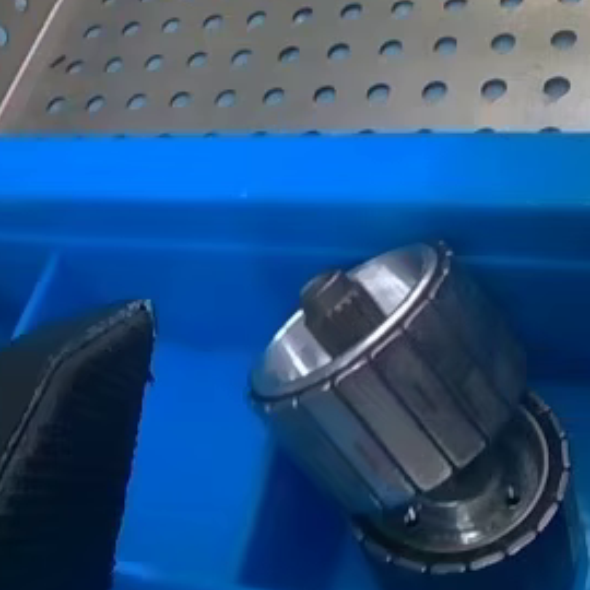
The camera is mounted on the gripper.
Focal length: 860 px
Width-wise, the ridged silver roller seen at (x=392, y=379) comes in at 3.4cm.
